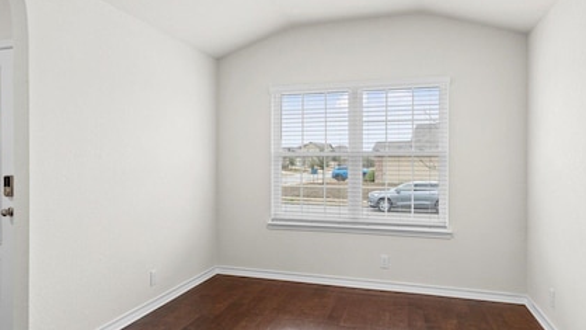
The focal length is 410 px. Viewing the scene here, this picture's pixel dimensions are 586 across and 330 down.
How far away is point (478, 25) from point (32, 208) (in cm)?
398

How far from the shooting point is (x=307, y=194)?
4.52 metres

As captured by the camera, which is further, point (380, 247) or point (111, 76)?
point (380, 247)

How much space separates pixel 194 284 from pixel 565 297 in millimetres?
3218

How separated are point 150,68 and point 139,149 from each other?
0.73 m

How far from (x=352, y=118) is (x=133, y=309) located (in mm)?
2765

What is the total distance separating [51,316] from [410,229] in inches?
124

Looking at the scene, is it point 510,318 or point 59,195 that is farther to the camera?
point 510,318

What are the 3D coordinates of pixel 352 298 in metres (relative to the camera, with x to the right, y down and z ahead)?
(0.56, 1.27, 3.92)

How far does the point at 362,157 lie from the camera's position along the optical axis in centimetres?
434

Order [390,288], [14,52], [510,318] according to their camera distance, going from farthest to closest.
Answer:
[390,288] > [510,318] > [14,52]

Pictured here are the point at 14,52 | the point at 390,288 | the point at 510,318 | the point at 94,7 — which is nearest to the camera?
the point at 14,52

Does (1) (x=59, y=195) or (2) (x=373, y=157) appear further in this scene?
(2) (x=373, y=157)

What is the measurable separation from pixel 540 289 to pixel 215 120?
3548 mm

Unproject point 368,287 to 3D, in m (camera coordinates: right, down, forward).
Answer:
(0.77, 1.25, 4.22)

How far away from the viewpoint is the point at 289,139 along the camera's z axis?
4.56m

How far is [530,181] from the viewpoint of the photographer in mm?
3727

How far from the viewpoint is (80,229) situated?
2.77 m

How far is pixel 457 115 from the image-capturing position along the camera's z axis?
400 cm

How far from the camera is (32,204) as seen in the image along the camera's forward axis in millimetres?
2409

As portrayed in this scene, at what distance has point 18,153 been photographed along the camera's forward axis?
2406mm

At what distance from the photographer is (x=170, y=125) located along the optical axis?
385 centimetres

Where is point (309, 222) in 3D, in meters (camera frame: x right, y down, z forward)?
(0.17, 0.63, 4.46)
